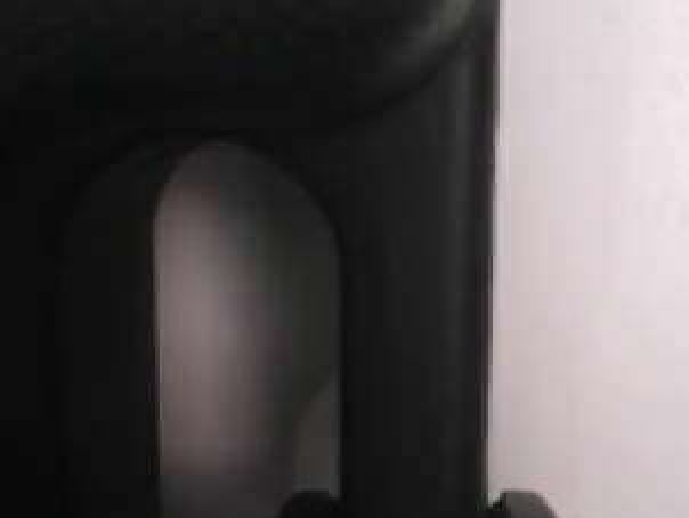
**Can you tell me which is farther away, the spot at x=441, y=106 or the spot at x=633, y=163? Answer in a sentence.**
From the camera's viewpoint, the farther of the spot at x=441, y=106 and the spot at x=633, y=163 is the spot at x=633, y=163.

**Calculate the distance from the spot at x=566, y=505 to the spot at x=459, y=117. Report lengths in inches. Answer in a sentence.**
distance from the spot at x=566, y=505 to the spot at x=459, y=117 is roughly 2.7 inches

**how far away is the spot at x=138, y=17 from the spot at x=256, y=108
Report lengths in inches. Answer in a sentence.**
The spot at x=256, y=108 and the spot at x=138, y=17 sit about 0.4 inches from each other.

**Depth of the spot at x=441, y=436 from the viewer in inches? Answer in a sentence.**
Looking through the camera, the spot at x=441, y=436 is about 3.6 inches away.

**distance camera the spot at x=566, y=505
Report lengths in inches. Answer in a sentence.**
The camera is separated from the spot at x=566, y=505 by 5.5 inches.

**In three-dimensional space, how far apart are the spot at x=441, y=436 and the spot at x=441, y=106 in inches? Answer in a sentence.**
A straight line from the spot at x=441, y=436 to the spot at x=441, y=106 would be 1.1 inches long.

